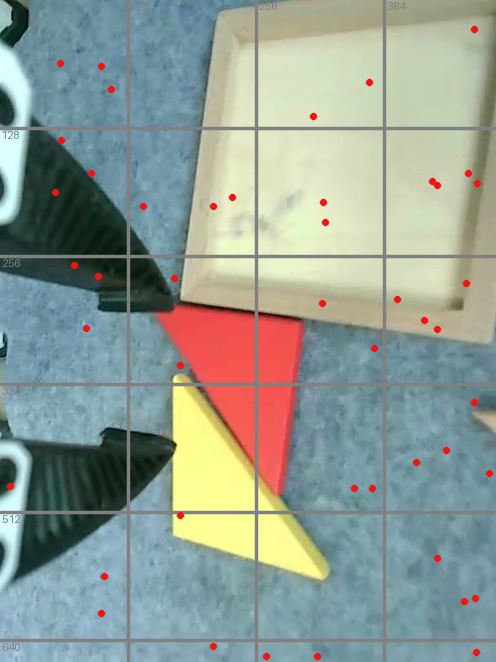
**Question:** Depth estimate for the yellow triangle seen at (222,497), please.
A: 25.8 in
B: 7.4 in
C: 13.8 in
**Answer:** B: 7.4 in

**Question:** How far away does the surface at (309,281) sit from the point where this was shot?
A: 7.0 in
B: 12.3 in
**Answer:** A: 7.0 in

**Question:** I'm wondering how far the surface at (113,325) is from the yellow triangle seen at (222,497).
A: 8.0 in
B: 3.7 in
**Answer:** B: 3.7 in

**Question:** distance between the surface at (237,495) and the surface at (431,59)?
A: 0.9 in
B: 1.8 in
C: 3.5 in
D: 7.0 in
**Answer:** D: 7.0 in

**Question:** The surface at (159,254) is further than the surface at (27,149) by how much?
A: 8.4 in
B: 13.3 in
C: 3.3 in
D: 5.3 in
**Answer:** D: 5.3 in

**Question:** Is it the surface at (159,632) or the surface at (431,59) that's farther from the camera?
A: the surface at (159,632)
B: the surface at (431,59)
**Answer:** A: the surface at (159,632)

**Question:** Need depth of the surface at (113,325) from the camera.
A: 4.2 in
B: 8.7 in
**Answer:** B: 8.7 in

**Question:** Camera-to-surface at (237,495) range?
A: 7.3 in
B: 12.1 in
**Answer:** A: 7.3 in

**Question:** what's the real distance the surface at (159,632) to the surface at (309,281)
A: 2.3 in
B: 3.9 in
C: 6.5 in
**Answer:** C: 6.5 in

